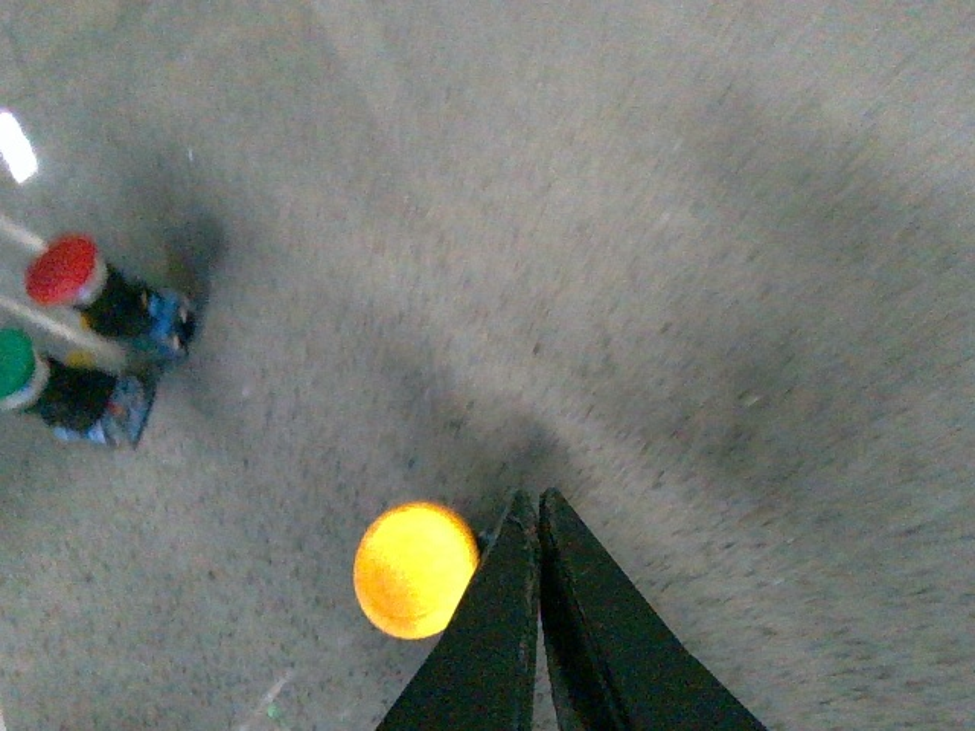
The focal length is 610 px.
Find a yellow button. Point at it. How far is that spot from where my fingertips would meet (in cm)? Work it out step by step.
Where the fingertips would meet: at (535, 509), depth ≈ 10.0 cm
Yellow button: at (418, 556), depth ≈ 16.2 cm
Ahead = object depth − fingertip depth = 16.2 − 10.0 = 6.2 cm
Right of the fingertips ≈ -2.7 cm
Down from the fingertips ≈ 2.7 cm
Straight-line distance = √(ahead² + right² + down²) = √(6.2² + (-2.7)² + 2.7²) = 7.3 cm
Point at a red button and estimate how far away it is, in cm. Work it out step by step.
Position in the image: (63, 270)
Edges: (38, 303), (85, 236)
Apparent size = √((85 − 38)² + (303 − 236)²) = 82 px
True size ≈ 3.5 cm
Distance from the camera = focal length × true size ÷ apparent size = 610 × 3.5 ÷ 82 = 26.0 cm
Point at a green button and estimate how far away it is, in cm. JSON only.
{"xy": [19, 361], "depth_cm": 24.1}
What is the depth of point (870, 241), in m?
0.240
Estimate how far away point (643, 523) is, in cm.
22.0
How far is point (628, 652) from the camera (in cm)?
6.5
